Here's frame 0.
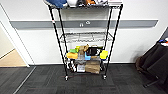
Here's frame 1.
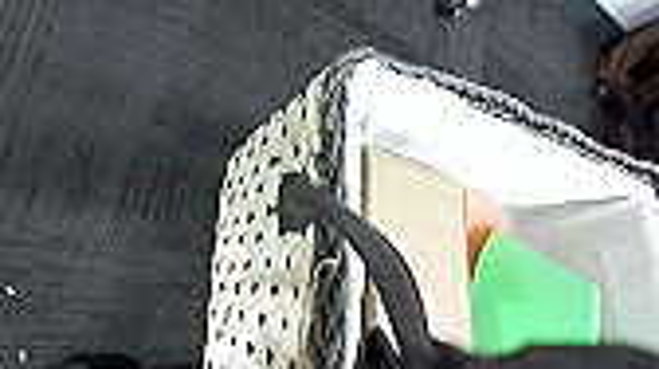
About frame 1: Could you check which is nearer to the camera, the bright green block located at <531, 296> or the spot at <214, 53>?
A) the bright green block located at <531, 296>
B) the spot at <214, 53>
A

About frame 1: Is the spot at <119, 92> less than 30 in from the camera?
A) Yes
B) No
A

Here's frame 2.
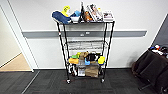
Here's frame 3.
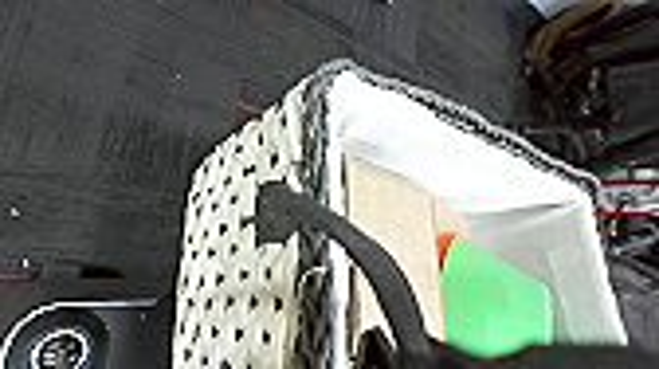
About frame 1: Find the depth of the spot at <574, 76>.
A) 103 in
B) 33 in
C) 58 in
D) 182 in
C

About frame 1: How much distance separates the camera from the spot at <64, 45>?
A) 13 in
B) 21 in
B

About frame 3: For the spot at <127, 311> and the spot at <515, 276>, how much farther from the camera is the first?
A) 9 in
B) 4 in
B

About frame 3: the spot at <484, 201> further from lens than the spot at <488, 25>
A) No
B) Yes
A

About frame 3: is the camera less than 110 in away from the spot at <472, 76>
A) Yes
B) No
A

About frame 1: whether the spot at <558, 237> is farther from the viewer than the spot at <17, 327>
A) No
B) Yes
A

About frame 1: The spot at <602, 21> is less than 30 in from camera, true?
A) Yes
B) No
B

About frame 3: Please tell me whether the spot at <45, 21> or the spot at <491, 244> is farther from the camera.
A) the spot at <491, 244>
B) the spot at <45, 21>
B

